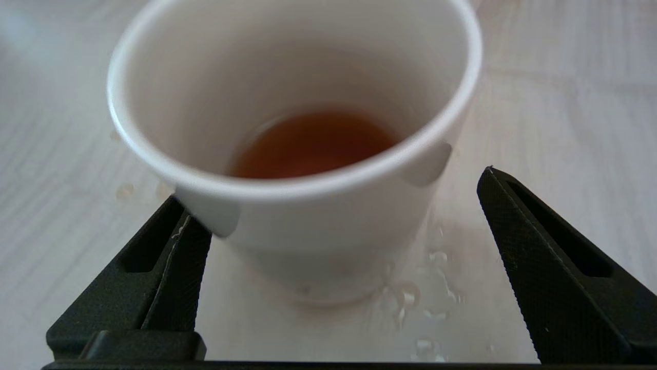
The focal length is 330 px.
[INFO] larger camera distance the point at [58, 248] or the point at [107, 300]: point at [58, 248]
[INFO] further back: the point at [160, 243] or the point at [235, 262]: point at [235, 262]
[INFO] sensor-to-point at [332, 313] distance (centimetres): 13.3
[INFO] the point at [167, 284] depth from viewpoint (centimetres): 7.1
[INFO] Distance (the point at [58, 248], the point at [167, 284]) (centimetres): 12.4
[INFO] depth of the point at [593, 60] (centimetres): 20.3
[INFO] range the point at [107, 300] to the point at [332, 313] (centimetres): 8.6
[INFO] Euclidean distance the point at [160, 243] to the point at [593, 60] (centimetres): 25.7
